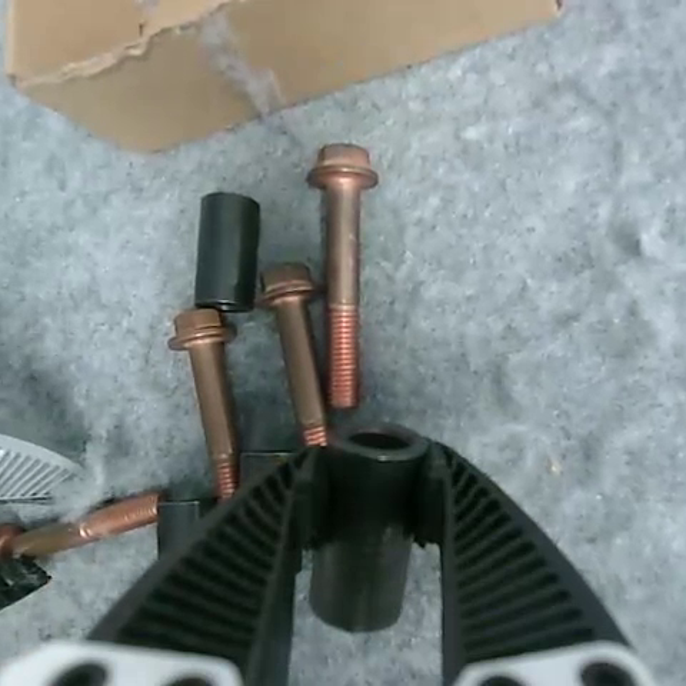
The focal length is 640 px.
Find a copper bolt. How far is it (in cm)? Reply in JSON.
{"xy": [342, 172], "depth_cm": 18.1}
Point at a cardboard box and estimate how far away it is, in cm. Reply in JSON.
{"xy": [155, 75], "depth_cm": 18.3}
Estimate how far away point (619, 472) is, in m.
0.156
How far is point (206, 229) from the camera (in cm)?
19.7
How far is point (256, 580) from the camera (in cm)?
9.2
